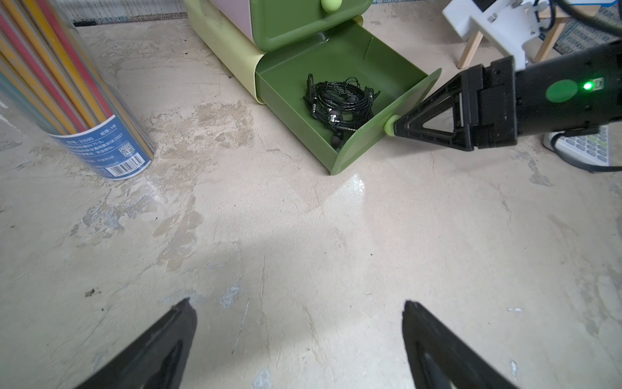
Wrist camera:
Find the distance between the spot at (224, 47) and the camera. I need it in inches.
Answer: 11.3in
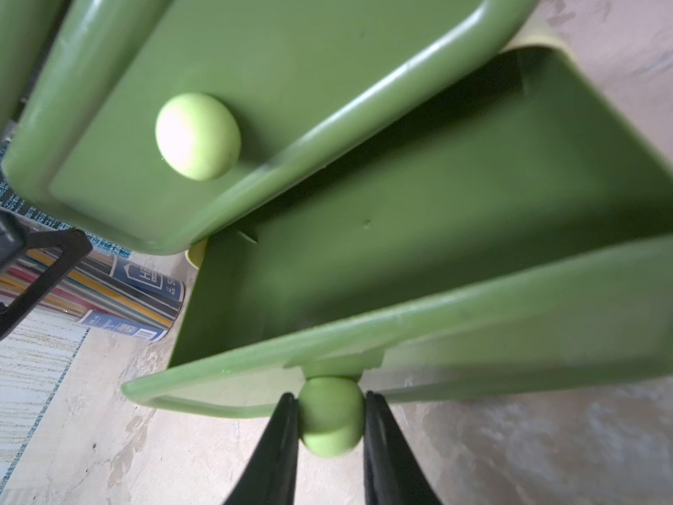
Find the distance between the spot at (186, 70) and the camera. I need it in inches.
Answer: 3.2in
